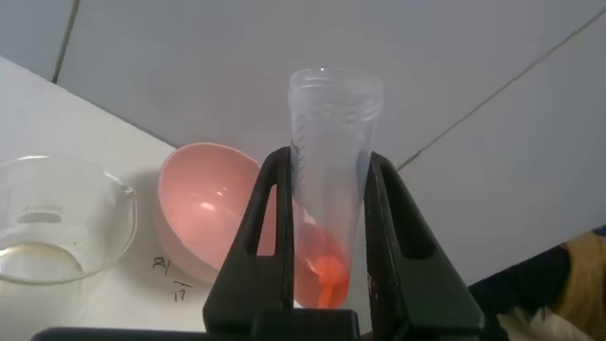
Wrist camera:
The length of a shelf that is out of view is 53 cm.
Which is nearer in depth, the point at (x=411, y=251) or the point at (x=527, y=301)?
point at (x=411, y=251)
Compared to the spot at (x=328, y=203), how much farther from the lens is the point at (x=189, y=296) (inches)? Roughly is fine. Digits only.
6
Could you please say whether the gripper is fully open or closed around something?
Closed around something
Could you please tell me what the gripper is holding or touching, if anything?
A clear plastic tube
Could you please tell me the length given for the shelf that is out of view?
53 cm
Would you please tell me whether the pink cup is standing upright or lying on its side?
The pink cup is standing upright.
